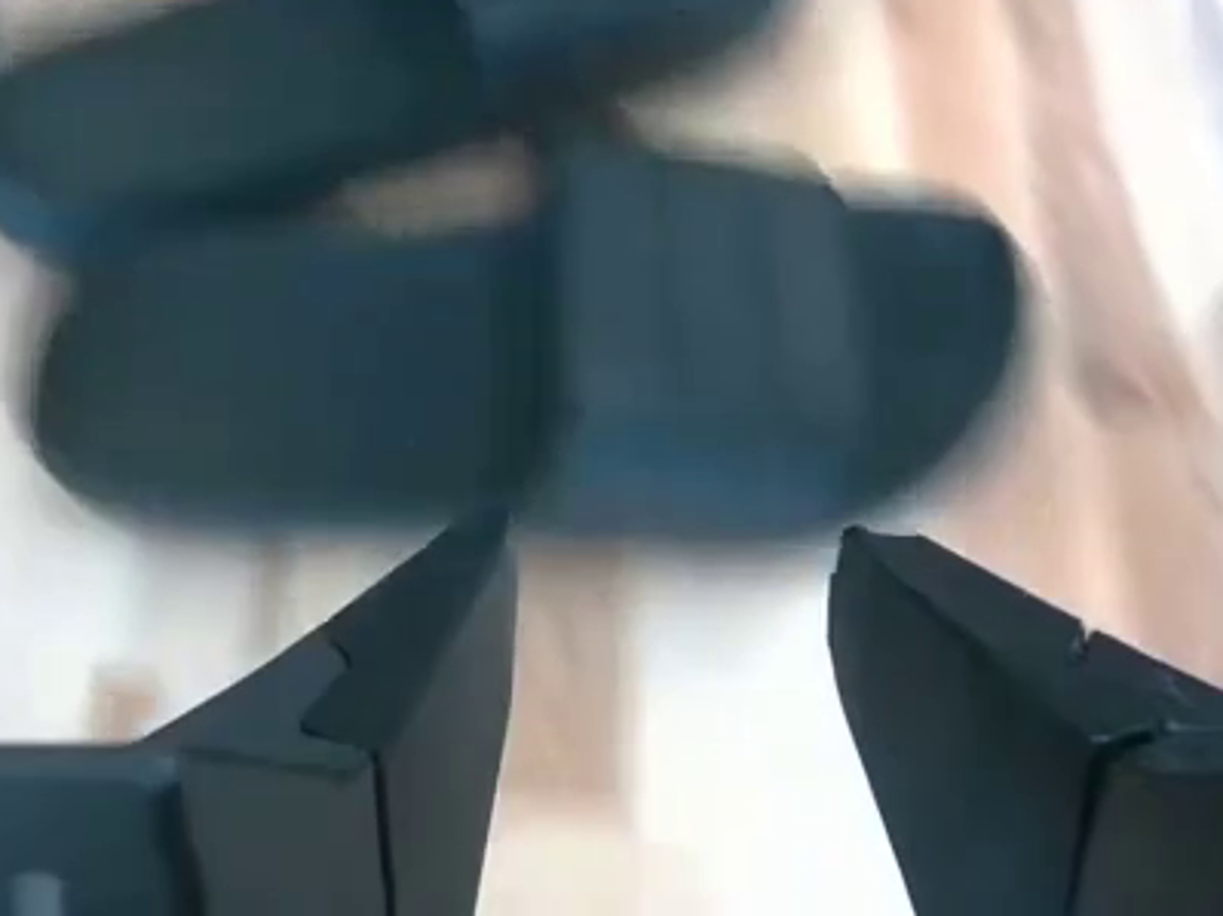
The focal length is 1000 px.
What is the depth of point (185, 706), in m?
0.253
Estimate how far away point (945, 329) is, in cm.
27.0
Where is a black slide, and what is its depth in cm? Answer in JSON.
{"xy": [685, 363], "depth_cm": 22.9}
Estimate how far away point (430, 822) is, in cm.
6.8
